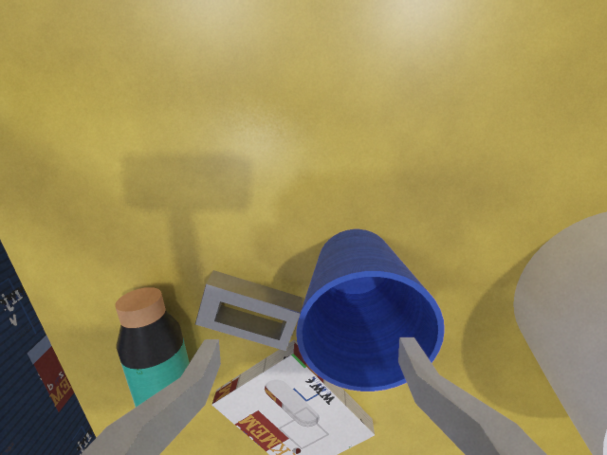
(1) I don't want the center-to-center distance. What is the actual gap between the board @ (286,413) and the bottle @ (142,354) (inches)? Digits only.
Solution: 0.4
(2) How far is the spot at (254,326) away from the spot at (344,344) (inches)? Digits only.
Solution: 3.0
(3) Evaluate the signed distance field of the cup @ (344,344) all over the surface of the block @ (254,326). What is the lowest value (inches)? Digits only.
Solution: 0.7
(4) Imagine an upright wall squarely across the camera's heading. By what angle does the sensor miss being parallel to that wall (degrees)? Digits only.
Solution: 68
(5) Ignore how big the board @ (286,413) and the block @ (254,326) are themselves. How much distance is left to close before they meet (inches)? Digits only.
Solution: 0.3
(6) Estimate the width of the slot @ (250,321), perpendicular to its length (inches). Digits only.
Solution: 0.7
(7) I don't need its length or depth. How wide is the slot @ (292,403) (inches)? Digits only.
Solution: 0.8
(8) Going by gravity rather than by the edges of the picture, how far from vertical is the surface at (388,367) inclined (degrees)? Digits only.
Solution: 8
